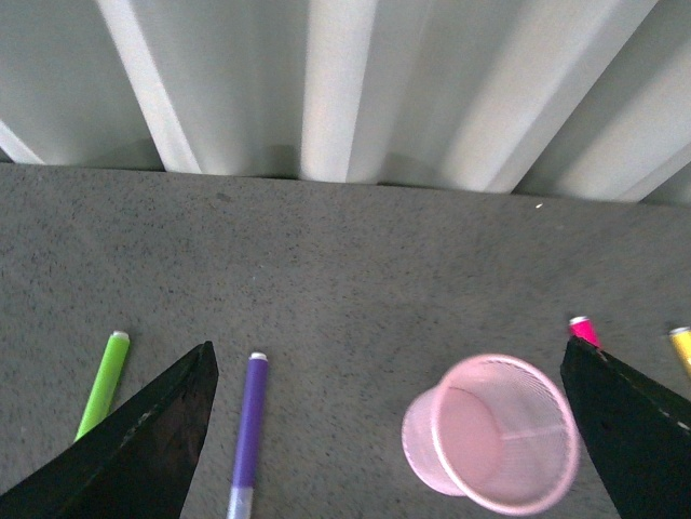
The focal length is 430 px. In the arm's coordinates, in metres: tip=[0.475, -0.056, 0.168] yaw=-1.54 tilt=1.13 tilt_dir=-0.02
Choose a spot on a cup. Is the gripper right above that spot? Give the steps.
Cup: at (490, 437)
Going straight down, the gripper lands at: (313, 496)
Gap right in the picture ≈ 0.126 m
Gap up in the picture ≈ 0.037 m
Picture right, in the arm's axes = (cos(yaw), sin(yaw)) = (cos(-1.54), sin(-1.54)) = (0.031, -1.000)
Picture up, in the arm's axes = (-sin(yaw), cos(yaw)) = (1.000, 0.031)
Move = gap right × picture right + gap up × picture up = 0.126 × (0.031, -1.000) + 0.037 × (1.000, 0.031) = (0.041, -0.125) m
Goal = tip + move = (0.475, -0.056) + (0.041, -0.125) = (0.516, -0.181) m
Distance to move = √(0.041² + (-0.125)²) = 0.132 m
Lined up (within 0.02 m)? 0.132 ≥ 0.02, so no
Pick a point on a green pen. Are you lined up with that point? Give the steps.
Green pen: at (97, 410)
Going straight down, the gripper lands at: (313, 496)
Gap right in the picture ≈ -0.162 m
Gap up in the picture ≈ 0.051 m
Picture right, in the arm's axes = (cos(yaw), sin(yaw)) = (cos(-1.54), sin(-1.54)) = (0.031, -1.000)
Picture up, in the arm's axes = (-sin(yaw), cos(yaw)) = (1.000, 0.031)
Move = gap right × picture right + gap up × picture up = -0.162 × (0.031, -1.000) + 0.051 × (1.000, 0.031) = (0.046, 0.164) m
Goal = tip + move = (0.475, -0.056) + (0.046, 0.164) = (0.521, 0.108) m
Distance to move = √(0.046² + 0.164²) = 0.170 m
Lined up (within 0.02 m)? 0.170 ≥ 0.02, so no
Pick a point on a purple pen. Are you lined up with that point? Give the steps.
Purple pen: at (257, 367)
Going straight down, the gripper lands at: (313, 496)
Gap right in the picture ≈ -0.050 m
Gap up in the picture ≈ 0.089 m
Picture right, in the arm's axes = (cos(yaw), sin(yaw)) = (cos(-1.54), sin(-1.54)) = (0.031, -1.000)
Picture up, in the arm's axes = (-sin(yaw), cos(yaw)) = (1.000, 0.031)
Move = gap right × picture right + gap up × picture up = -0.050 × (0.031, -1.000) + 0.089 × (1.000, 0.031) = (0.087, 0.053) m
Goal = tip + move = (0.475, -0.056) + (0.087, 0.053) = (0.562, -0.003) m
Distance to move = √(0.087² + 0.053²) = 0.102 m
Lined up (within 0.02 m)? 0.102 ≥ 0.02, so no
